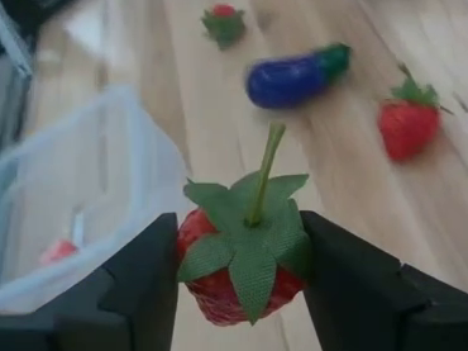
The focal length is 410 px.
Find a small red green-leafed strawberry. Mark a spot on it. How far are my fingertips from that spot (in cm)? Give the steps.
Where the fingertips would meet: at (239, 227), depth ≈ 10.9 cm
Small red green-leafed strawberry: at (224, 22), depth ≈ 34.9 cm
Ahead = object depth - fingertip depth = 34.9 - 10.9 = 24.0 cm
Right of the fingertips ≈ 1.0 cm
Down from the fingertips ≈ -13.3 cm
Distance = √(ahead² + right² + down²) = √(24.0² + 1.0² + (-13.3)²) = 27.5 cm
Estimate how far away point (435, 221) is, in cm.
21.2
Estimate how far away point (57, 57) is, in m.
0.56
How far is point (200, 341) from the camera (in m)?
0.25
